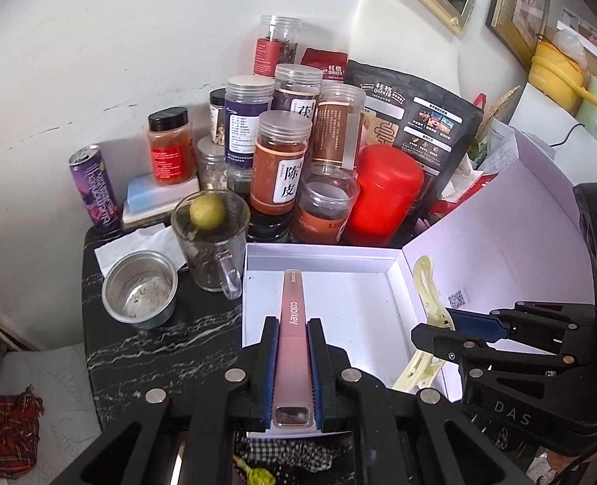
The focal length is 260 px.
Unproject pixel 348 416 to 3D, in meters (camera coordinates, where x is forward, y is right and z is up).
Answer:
(0.062, 0.015, -0.050)

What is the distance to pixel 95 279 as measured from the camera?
295 mm

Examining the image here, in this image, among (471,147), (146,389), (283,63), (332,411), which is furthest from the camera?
(471,147)

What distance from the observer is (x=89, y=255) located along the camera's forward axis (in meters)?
0.319

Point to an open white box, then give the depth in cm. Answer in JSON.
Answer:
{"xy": [359, 305], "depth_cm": 34.5}

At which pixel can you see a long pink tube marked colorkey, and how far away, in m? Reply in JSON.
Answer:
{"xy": [291, 305], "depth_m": 0.133}

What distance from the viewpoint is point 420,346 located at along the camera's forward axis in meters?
0.142

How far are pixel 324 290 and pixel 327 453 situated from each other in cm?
21.3

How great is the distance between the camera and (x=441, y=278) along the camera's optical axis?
287 millimetres

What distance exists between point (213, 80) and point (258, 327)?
359 millimetres

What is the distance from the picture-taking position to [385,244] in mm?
419

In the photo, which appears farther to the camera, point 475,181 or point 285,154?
point 475,181

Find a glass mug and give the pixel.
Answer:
(211, 242)

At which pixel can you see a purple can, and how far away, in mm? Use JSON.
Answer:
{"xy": [95, 187], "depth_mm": 290}

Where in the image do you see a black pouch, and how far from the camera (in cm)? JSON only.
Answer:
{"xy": [422, 120], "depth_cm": 35.1}

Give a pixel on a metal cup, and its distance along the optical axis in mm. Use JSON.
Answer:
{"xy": [140, 286], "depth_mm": 299}

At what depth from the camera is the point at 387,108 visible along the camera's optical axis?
368 millimetres

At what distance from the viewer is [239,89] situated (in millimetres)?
248

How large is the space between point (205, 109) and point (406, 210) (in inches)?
13.63

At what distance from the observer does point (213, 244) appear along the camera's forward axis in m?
0.242

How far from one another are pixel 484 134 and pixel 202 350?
749mm

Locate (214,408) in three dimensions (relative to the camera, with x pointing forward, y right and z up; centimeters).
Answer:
(5.8, -2.3, -4.5)

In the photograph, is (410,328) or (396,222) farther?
(396,222)
